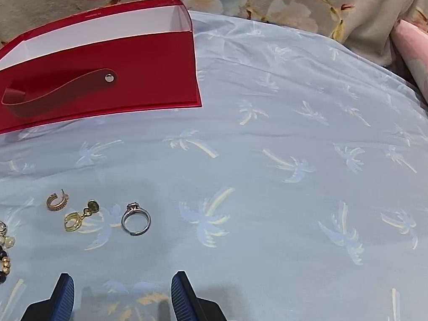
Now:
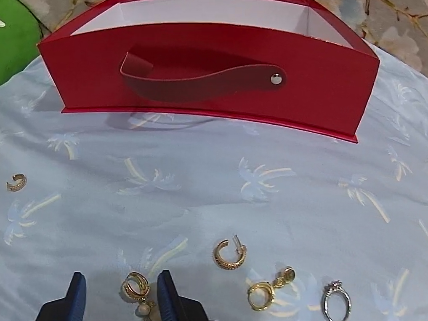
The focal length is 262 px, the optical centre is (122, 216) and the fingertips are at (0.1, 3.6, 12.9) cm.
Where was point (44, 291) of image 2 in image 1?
out of view
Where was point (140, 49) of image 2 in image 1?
[18, 82]
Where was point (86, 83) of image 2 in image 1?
out of view
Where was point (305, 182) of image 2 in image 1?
[132, 145]
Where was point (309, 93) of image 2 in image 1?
[141, 80]
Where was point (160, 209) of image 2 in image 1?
[21, 185]
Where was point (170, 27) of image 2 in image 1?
[35, 61]
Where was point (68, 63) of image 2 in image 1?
out of view
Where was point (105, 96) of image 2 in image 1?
[2, 121]
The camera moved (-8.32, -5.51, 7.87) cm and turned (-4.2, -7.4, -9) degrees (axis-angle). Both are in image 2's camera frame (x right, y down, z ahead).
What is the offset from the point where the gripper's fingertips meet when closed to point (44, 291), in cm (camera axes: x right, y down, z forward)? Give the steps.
In image 1: out of view, so can't triangulate
Estimated depth ≈ 14.5 cm
Right of the camera ≈ -4.6 cm
Down from the camera ≈ 4.4 cm
From the fingertips = (right, down, depth) − fingertips = (-4.6, 4.4, 14.5) − (0.1, 3.6, 12.9) = (-4.7, 0.8, 1.6) cm
Between the fingers? maybe
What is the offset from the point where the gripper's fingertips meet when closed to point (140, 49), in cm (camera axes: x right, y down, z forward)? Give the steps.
In image 1: (18, 82)
Lens distortion: too large to triangulate
Estimated depth ≈ 19.3 cm
Right of the camera ≈ 1.5 cm
Down from the camera ≈ -14.4 cm
From the fingertips = (right, down, depth) − fingertips = (1.5, -14.4, 19.3) − (0.1, 3.6, 12.9) = (1.4, -18.0, 6.4) cm
Between the fingers? no
